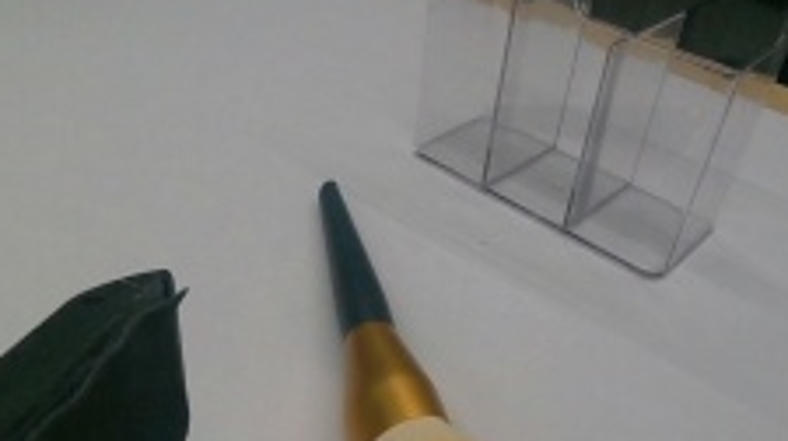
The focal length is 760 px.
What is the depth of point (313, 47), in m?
0.43
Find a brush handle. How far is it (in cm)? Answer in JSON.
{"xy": [362, 302], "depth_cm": 24.0}
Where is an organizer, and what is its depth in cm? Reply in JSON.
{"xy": [607, 40], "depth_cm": 25.7}
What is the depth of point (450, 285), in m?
0.28
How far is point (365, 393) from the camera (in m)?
0.21
